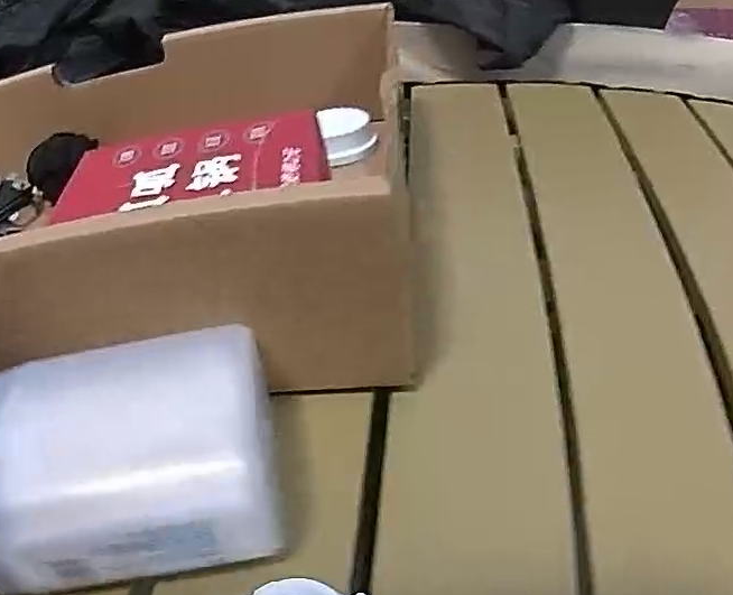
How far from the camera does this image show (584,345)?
0.219 meters

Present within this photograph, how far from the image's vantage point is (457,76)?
434 mm

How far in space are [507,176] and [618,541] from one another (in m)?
0.191

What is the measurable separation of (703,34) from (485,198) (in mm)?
271

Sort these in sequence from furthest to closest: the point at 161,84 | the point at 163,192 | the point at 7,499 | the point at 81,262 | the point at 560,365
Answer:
the point at 161,84 > the point at 163,192 > the point at 560,365 > the point at 81,262 > the point at 7,499

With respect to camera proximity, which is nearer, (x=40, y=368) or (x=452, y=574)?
(x=452, y=574)

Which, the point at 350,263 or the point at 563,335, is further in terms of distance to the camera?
the point at 563,335

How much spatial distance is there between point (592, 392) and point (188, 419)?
0.120m

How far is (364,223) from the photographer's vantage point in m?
0.170

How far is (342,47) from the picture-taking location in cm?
32.5

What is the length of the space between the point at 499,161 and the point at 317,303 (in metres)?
0.173

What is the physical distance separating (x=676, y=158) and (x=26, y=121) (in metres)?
0.345

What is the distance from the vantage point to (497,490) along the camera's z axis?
17.7cm

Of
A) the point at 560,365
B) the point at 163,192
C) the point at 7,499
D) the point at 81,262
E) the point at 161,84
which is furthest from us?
the point at 161,84

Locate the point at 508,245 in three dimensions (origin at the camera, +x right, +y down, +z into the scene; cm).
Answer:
(5.5, -2.1, 26.7)

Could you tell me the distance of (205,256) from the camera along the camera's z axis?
0.573 feet

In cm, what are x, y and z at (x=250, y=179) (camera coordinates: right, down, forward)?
(-4.0, -4.3, 24.1)

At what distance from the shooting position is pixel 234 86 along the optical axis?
34.0 cm

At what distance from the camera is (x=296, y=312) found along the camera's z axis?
187 mm

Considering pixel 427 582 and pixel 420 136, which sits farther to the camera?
pixel 420 136

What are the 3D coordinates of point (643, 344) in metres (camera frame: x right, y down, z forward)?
(0.092, 0.012, 0.218)

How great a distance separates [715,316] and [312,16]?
0.739ft

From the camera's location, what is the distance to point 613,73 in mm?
424
